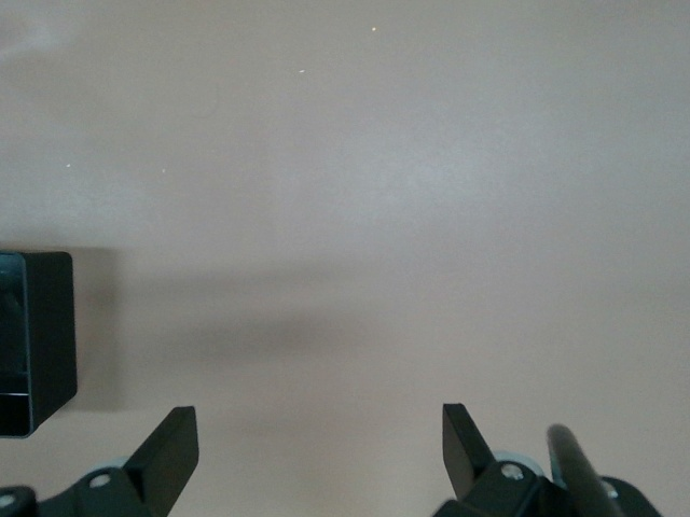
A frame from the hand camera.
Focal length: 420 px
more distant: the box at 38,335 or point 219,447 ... point 219,447
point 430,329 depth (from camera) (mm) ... 612
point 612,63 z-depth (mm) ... 567
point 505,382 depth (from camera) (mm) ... 618
